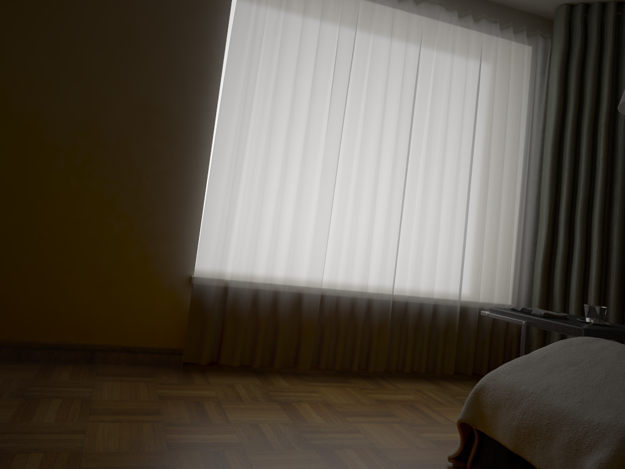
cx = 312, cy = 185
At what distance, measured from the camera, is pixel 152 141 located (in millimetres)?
2858

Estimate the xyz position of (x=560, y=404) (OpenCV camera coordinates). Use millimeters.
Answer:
(724, 637, 1573)

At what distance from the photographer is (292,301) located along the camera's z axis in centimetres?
298

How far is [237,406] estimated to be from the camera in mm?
2322

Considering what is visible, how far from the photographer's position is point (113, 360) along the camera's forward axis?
2736 millimetres

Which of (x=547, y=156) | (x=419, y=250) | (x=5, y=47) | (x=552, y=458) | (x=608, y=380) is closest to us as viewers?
(x=552, y=458)

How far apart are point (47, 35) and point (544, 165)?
3.04m

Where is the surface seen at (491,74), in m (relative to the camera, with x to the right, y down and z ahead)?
(1.17, -0.73, 3.51)

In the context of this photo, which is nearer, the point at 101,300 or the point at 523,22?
the point at 101,300

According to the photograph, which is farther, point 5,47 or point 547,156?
point 547,156

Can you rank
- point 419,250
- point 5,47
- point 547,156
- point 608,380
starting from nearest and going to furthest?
point 608,380, point 5,47, point 419,250, point 547,156

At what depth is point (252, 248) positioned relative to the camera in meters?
2.89

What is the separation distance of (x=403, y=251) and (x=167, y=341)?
56.2 inches

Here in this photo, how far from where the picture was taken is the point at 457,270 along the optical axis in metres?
3.32

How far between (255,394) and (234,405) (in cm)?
21

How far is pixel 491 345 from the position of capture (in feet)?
11.2

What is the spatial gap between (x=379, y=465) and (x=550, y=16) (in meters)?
3.18

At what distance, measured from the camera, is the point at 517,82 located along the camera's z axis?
358cm

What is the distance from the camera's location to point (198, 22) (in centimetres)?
297

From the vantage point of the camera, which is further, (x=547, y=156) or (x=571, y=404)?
(x=547, y=156)

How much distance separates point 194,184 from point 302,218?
0.62 m

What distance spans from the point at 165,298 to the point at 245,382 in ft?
1.98

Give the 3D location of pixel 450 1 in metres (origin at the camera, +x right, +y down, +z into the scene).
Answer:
(0.90, -1.20, 3.52)
